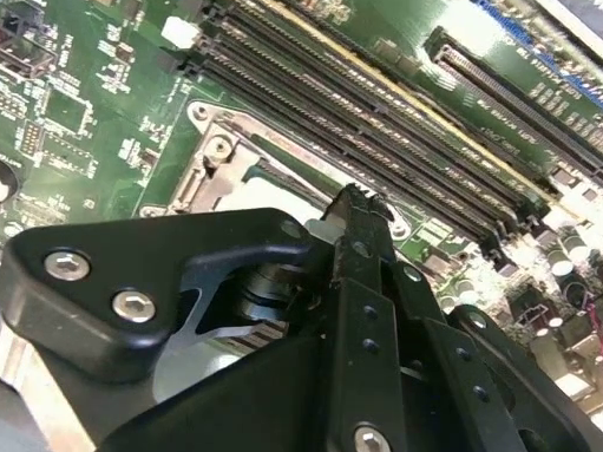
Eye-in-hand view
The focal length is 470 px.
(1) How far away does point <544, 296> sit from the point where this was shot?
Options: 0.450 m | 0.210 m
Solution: 0.210 m
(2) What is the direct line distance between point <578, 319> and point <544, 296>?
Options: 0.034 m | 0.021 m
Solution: 0.021 m
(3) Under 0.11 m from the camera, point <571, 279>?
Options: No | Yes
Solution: No
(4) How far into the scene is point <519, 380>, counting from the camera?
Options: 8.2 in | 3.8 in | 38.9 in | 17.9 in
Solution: 3.8 in
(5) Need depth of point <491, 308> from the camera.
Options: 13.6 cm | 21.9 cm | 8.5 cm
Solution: 21.9 cm
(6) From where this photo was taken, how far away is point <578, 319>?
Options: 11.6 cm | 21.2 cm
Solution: 21.2 cm
